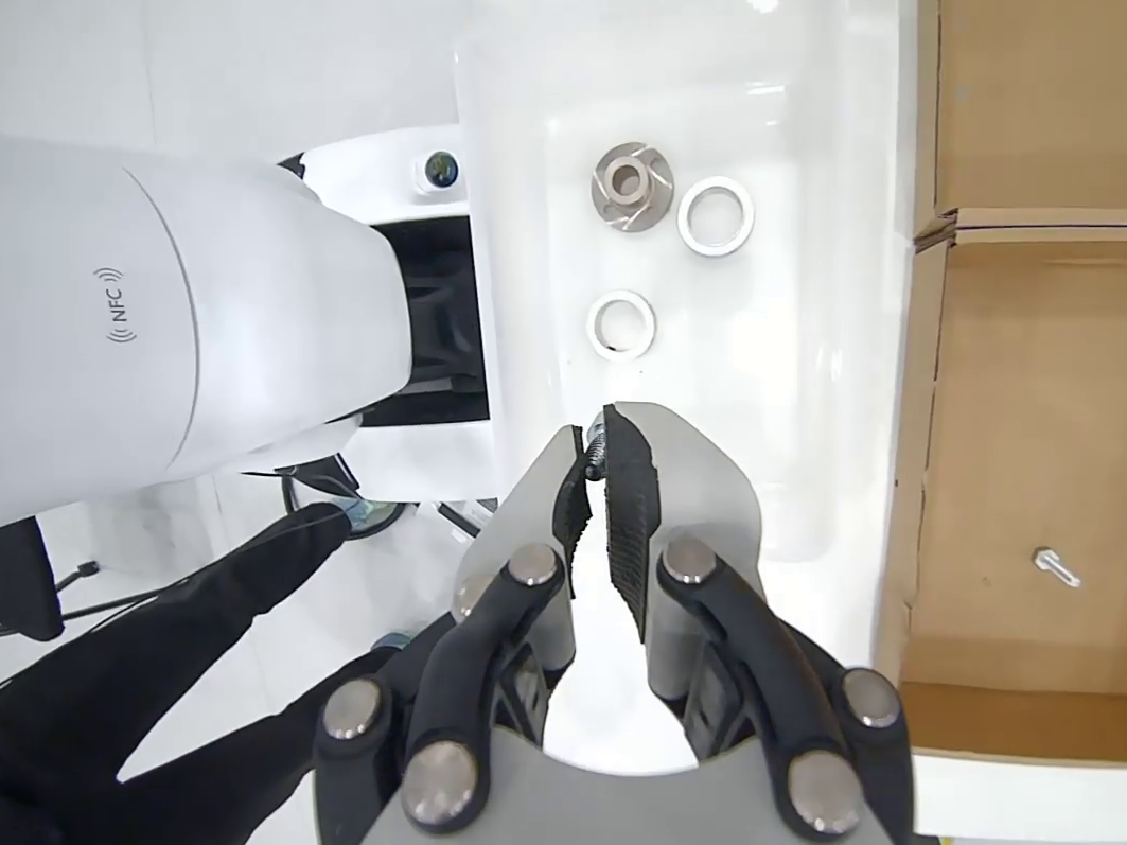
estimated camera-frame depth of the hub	13 in.
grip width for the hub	2 in.
